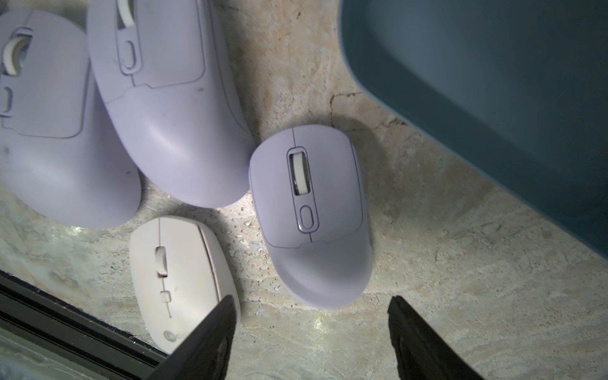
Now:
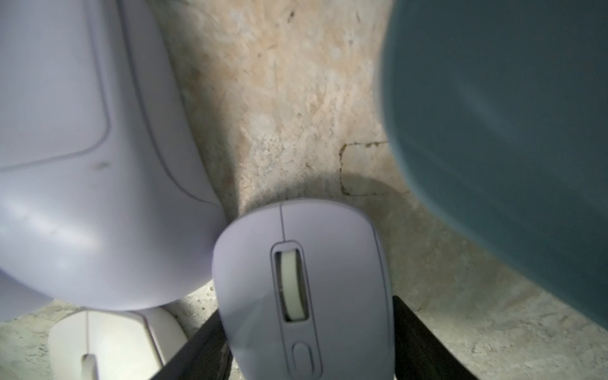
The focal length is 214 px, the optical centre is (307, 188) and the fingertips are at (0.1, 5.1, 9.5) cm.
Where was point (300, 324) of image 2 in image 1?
[305, 195]
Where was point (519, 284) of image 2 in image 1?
[462, 198]
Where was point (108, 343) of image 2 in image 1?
[172, 239]
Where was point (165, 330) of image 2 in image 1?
[210, 238]
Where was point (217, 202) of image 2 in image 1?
[251, 136]
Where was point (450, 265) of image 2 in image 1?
[411, 184]
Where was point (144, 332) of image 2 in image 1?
[198, 232]
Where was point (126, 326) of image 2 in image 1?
[186, 227]
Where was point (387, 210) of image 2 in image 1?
[363, 142]
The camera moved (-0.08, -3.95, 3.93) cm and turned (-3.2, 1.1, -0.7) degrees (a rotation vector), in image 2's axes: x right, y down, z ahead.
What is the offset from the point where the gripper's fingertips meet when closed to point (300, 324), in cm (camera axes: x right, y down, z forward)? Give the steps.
Match in image 1: (305, 195)
Lens distortion: small
Corrected for the turn = (305, 195) rotated by (3.2, -1.1, 0.7) degrees = (301, 183)
Parallax in y = 183 − 324 = -141 px
Pixels from centre = 183 − 188 = -5 px
Depth = (focal length × move down − pixels from centre × move ahead) / parallax = (214 × (-3.95) − (-5) × 3.93) / (-141) = (-845.3 − (-19.65)) / (-141) = -825.65 / (-141) = 5.9 cm
Right of the camera ≈ -0.2 cm
Down from the camera ≈ 3.5 cm
From the fingertips = (right, down, depth) − fingertips = (-0.2, 3.5, 5.9) − (0.1, 5.1, 9.5) = (-0.3, -1.6, -3.6) cm
Between the fingers? no
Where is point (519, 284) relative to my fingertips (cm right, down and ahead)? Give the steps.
Match in image 1: (462, 198)
Lens distortion: small
Corrected for the turn = (462, 198) rotated by (3.2, -1.1, 0.7) degrees = (456, 188)
Parallax in y = 188 − 284 = -96 px
Pixels from centre = 188 − 188 = 0 px
Depth = (focal length × move down − pixels from centre × move ahead) / parallax = (214 × (-3.95) − 0 × 3.93) / (-96) = (-845.3 − 0) / (-96) = -845.3 / (-96) = 8.8 cm
Right of the camera ≈ 8.7 cm
Down from the camera ≈ 3.7 cm
From the fingertips = (right, down, depth) − fingertips = (8.7, 3.7, 8.8) − (0.1, 5.1, 9.5) = (8.6, -1.4, -0.7) cm
Between the fingers? no
